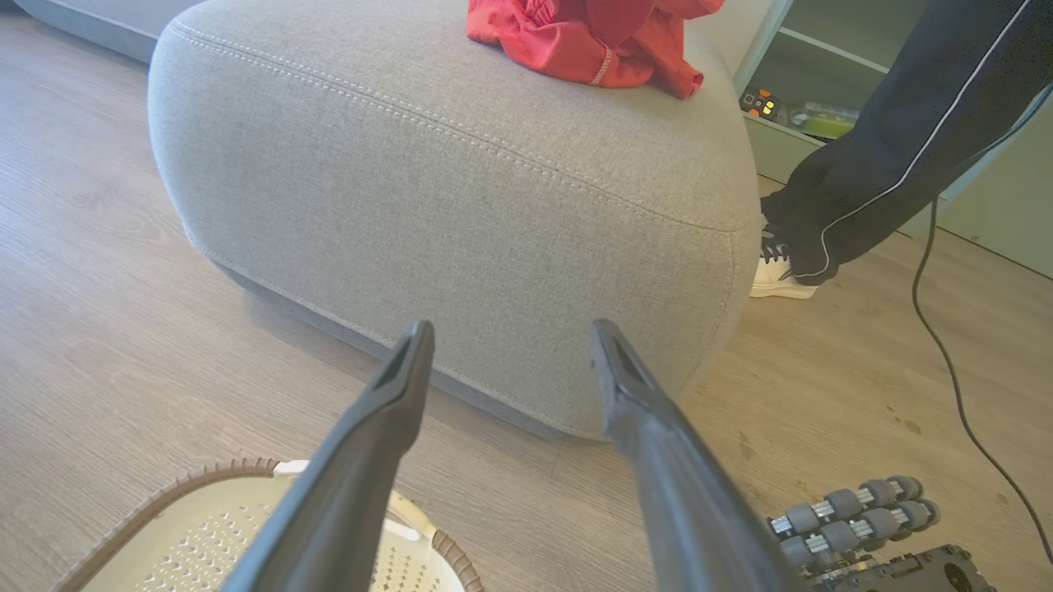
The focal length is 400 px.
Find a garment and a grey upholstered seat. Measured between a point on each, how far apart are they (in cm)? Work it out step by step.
Garment: at (959, 56), depth ≈ 51.1 cm
Grey upholstered seat: at (411, 182), depth ≈ 28.7 cm
Offset across the image ≈ 72.3 cm
Depth offset = 51.1 - 28.7 = 22.4 cm
Distance = √(offset across the image² + depth offset²) = √(72.3² + 22.4²) = 75.7 cm
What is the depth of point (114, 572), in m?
0.212
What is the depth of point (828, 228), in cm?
75.2
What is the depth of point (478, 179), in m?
0.275
